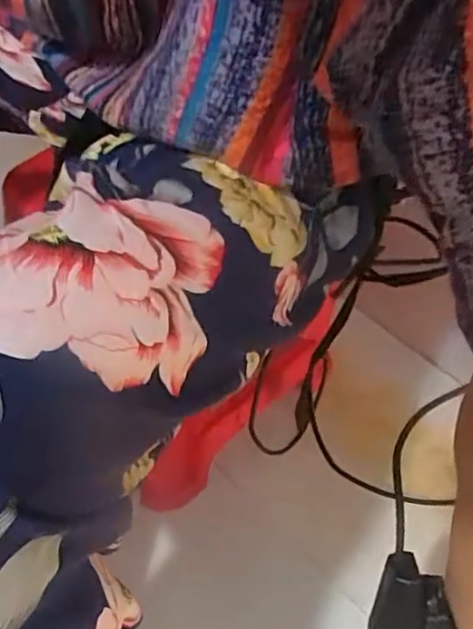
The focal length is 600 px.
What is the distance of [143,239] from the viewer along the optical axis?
22.0 centimetres

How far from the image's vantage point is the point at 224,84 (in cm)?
25.3

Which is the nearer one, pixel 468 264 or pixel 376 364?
pixel 468 264

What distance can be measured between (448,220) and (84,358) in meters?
0.112

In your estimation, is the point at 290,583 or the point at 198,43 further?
the point at 290,583

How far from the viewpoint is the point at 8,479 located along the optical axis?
14.2 centimetres

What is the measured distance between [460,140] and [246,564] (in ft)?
1.620

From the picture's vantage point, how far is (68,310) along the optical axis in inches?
7.13

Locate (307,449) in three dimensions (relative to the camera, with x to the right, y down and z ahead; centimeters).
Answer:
(7.0, 14.3, 62.8)

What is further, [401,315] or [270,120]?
[401,315]

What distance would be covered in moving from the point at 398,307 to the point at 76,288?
0.643m

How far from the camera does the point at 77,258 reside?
0.198 m

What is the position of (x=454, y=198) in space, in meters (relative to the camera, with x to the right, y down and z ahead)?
(0.056, -0.027, 0.189)

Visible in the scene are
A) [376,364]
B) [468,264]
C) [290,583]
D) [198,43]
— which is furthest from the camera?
[376,364]

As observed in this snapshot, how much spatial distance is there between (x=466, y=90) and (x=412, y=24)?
0.020 m

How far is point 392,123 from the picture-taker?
0.609 ft

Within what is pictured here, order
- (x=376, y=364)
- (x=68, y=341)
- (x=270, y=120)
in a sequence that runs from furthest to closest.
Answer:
(x=376, y=364) → (x=270, y=120) → (x=68, y=341)

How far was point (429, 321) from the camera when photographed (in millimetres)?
791

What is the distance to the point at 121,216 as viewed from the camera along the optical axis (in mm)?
224

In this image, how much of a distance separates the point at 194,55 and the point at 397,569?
32.1cm

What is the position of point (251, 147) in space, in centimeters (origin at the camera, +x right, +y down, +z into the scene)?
(0.3, -6.4, 27.7)

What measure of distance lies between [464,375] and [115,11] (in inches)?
24.01

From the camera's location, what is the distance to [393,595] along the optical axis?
390mm
